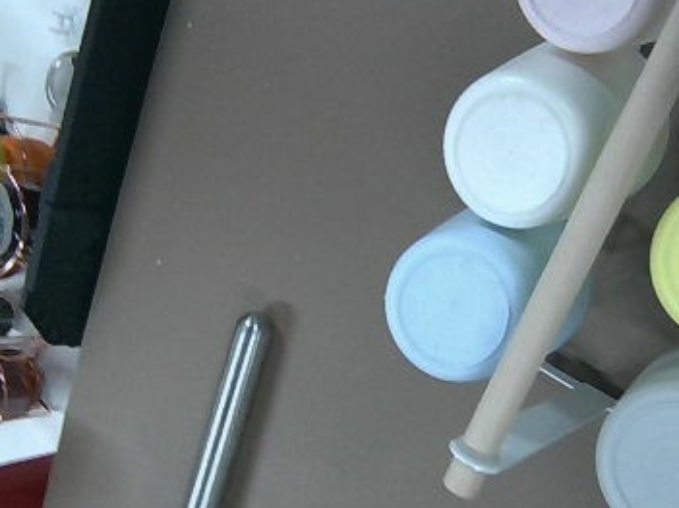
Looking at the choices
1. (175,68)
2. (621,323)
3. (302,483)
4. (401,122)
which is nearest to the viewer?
(621,323)

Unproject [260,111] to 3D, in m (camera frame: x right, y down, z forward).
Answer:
(-0.050, -0.091, 0.584)

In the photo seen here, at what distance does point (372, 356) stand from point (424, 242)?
0.212 metres

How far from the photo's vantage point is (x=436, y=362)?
13.31 inches

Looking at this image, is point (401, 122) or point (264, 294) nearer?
point (401, 122)

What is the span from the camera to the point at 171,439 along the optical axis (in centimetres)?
62.4

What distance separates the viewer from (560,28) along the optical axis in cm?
32.2

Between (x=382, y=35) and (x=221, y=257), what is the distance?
17.9 centimetres

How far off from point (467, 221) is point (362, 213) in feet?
0.667

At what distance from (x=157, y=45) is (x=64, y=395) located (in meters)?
0.353

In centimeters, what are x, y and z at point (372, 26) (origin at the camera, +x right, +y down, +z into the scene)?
(2.0, -13.5, 54.0)

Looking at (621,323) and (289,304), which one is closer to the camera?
(621,323)

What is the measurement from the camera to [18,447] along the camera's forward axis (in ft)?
2.793

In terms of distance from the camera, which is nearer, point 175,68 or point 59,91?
point 175,68

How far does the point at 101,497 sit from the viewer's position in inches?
26.03

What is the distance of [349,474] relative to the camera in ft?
1.787

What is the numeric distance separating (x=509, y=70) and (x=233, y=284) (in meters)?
0.318

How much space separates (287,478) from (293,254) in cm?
14.3

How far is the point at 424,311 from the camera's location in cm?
33.8

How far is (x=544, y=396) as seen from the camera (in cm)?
47.8

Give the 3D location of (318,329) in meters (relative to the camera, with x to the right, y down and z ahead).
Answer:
(-0.013, 0.047, 0.559)

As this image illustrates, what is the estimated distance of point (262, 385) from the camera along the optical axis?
582mm

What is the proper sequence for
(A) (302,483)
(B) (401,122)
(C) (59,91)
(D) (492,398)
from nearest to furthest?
(D) (492,398)
(B) (401,122)
(A) (302,483)
(C) (59,91)
